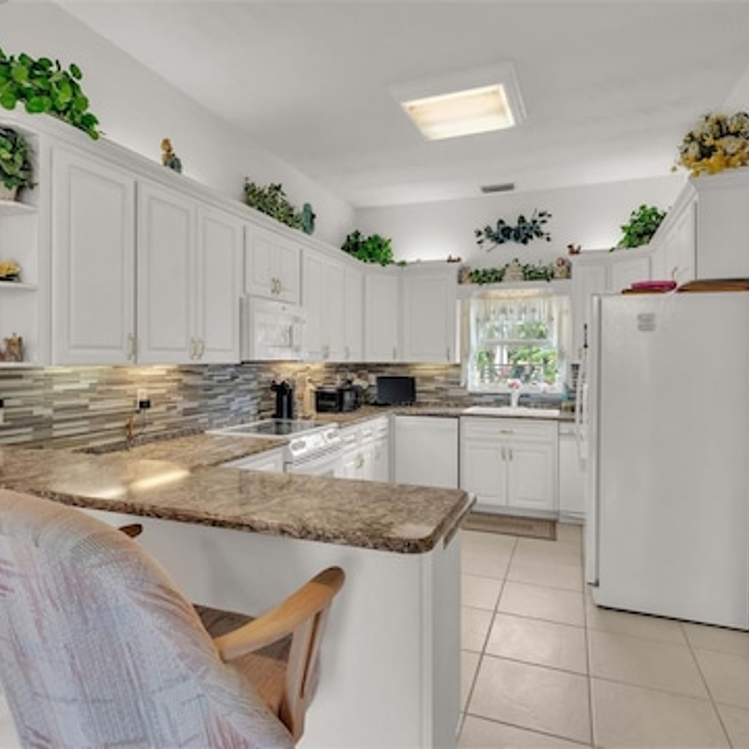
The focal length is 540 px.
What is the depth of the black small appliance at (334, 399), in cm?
485.9
